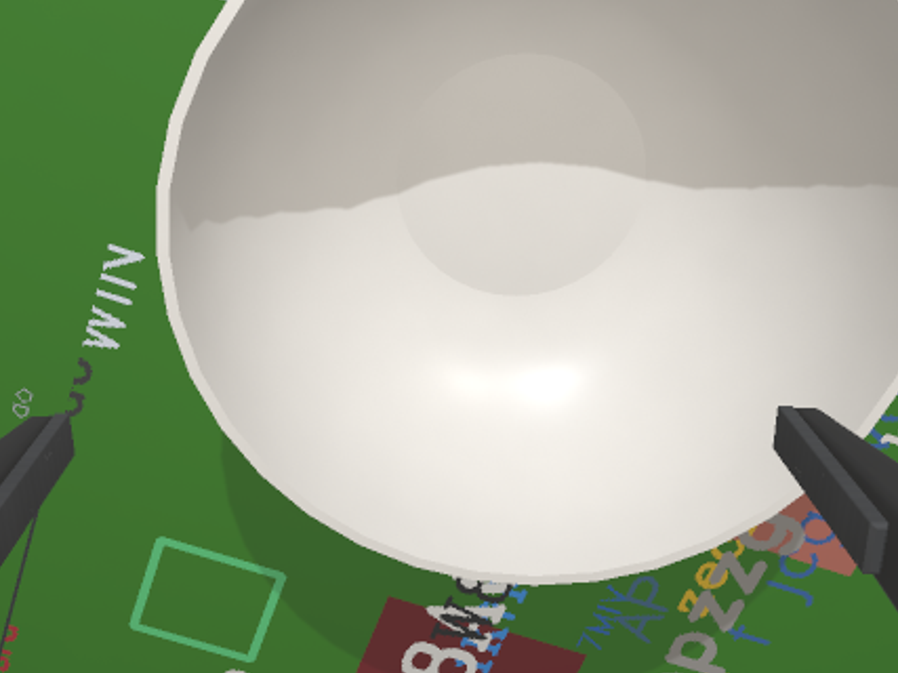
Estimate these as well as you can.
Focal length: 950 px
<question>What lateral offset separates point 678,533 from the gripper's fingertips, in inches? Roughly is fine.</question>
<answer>3 to the right</answer>
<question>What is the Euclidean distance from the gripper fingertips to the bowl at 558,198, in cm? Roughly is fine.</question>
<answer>18</answer>
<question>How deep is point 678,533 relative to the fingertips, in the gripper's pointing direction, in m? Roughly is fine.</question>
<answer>0.11</answer>
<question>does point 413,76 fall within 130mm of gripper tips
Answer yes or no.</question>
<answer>no</answer>
